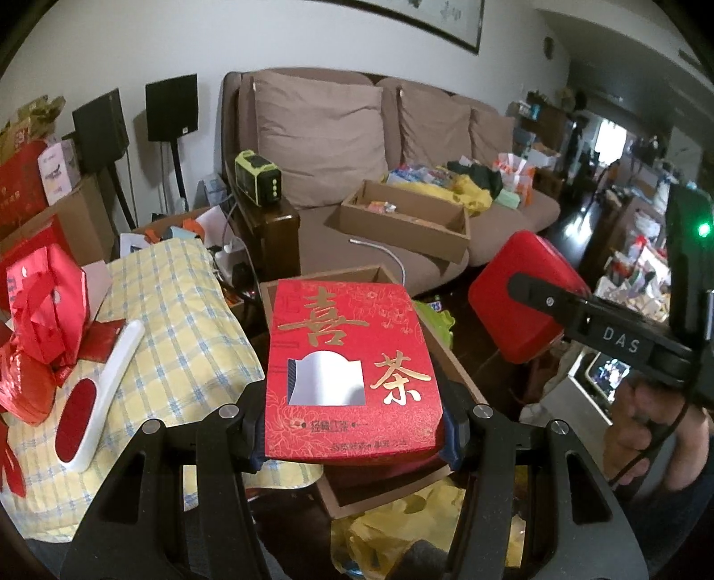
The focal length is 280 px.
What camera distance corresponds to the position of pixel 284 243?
533 mm

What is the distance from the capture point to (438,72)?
4.147 feet

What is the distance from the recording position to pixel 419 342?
0.327 feet

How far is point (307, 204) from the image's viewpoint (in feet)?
2.886

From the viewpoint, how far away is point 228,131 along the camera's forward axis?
87.4cm

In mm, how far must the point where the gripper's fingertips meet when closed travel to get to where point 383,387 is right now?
45

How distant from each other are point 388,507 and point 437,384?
2.034ft

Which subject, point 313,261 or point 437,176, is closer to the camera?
point 313,261

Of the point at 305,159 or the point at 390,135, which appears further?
the point at 390,135

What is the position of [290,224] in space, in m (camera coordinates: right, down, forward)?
(-0.124, -0.122, 0.516)

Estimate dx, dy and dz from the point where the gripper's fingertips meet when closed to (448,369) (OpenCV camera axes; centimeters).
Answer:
(14.0, 8.7, 25.1)

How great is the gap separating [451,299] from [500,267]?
111.0 centimetres

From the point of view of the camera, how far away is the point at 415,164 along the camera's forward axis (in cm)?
99.7

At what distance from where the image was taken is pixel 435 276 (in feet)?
2.579

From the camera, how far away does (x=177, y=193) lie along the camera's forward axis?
93.2cm

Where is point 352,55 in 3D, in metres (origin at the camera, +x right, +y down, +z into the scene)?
(-0.010, -1.106, 0.969)

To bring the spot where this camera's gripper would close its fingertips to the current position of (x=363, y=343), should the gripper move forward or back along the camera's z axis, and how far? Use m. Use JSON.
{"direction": "back", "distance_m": 0.033}

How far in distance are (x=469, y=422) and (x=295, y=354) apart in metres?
0.062

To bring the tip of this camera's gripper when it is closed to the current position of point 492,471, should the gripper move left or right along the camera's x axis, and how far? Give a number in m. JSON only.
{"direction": "right", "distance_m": 0.035}

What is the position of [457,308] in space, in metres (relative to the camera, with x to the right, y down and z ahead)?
(0.464, 0.098, 1.185)

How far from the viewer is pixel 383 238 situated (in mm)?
765

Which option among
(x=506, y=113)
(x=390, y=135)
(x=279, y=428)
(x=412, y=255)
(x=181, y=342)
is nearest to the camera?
(x=279, y=428)

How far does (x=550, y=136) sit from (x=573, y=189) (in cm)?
156.6

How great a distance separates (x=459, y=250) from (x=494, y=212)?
0.545 m

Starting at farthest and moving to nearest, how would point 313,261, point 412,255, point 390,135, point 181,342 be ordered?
point 390,135
point 412,255
point 313,261
point 181,342

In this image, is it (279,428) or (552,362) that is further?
(552,362)

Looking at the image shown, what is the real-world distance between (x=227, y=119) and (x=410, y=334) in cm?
112.9
